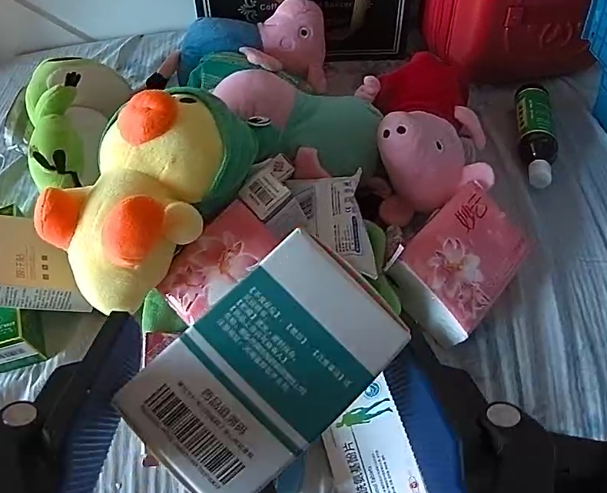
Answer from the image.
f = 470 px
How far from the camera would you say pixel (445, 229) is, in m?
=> roughly 0.379 m
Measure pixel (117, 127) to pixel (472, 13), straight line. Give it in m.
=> roughly 0.421 m
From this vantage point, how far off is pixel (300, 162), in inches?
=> roughly 16.5 in
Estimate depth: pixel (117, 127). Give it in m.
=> roughly 0.318 m
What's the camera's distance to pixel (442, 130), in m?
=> roughly 0.417 m
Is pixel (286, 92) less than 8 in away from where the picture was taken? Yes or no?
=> no
